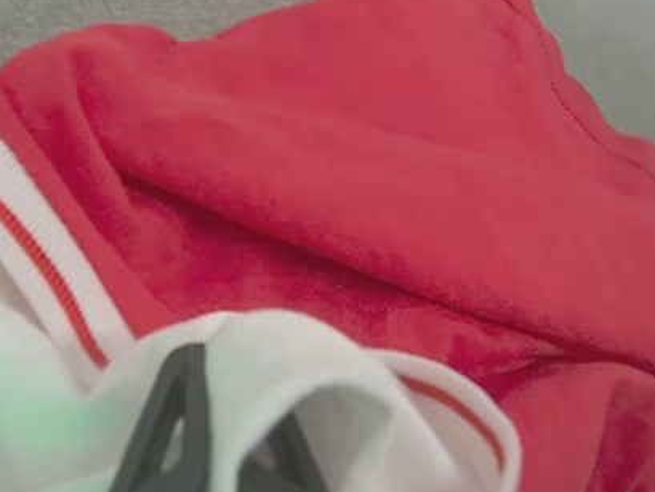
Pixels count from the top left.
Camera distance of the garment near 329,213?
169 mm
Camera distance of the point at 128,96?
149 mm
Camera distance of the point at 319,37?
223 mm
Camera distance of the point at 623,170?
321 mm
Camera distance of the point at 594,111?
340 mm
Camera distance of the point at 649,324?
221 mm
